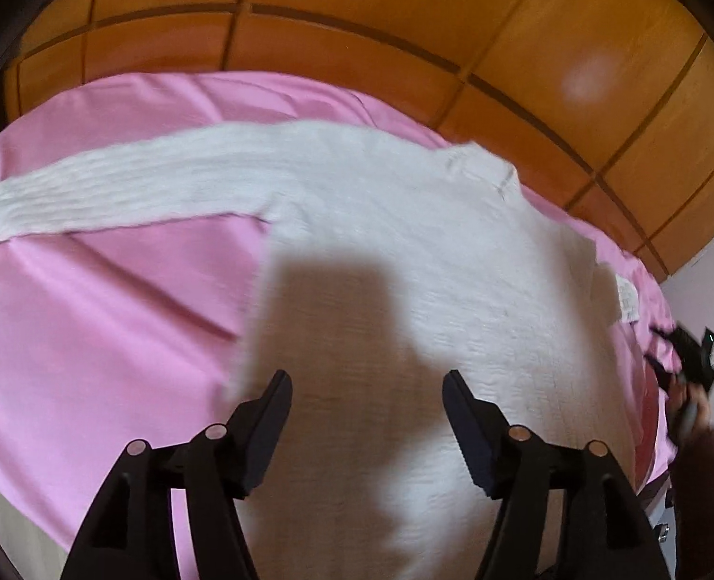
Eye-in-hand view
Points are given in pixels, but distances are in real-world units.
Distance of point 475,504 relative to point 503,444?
10.4 cm
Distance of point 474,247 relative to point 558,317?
12.5 cm
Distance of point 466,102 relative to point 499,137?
10.2 cm
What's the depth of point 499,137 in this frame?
46.7 cm
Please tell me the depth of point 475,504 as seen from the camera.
12.5 cm
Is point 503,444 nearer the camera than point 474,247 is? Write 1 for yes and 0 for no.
1
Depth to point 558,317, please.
26.0 cm
